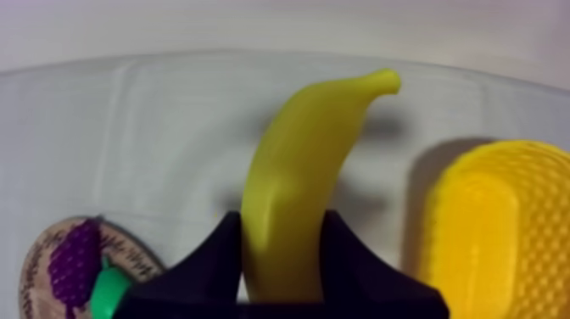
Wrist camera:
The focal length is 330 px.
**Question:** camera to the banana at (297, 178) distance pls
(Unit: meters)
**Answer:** ~0.120 meters

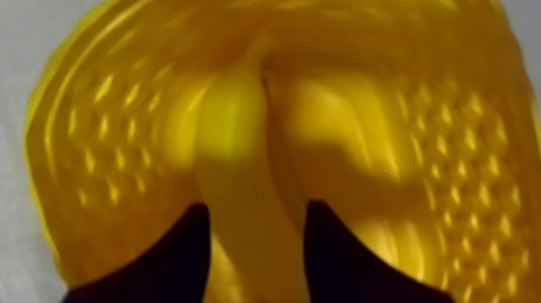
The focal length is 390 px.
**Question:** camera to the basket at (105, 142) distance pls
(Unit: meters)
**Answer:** ~0.162 meters

